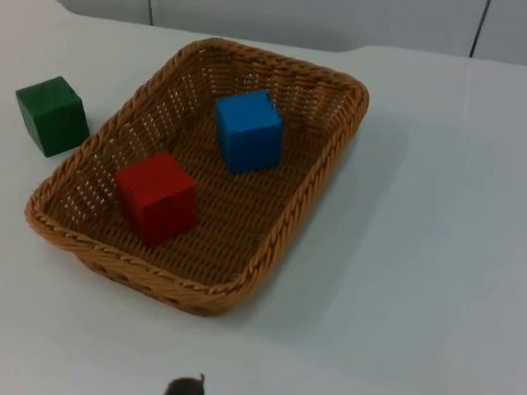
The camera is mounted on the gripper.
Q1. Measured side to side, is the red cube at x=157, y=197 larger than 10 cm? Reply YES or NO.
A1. NO

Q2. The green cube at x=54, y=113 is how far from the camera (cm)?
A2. 56.7 cm

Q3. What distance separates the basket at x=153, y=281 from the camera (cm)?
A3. 42.2 cm

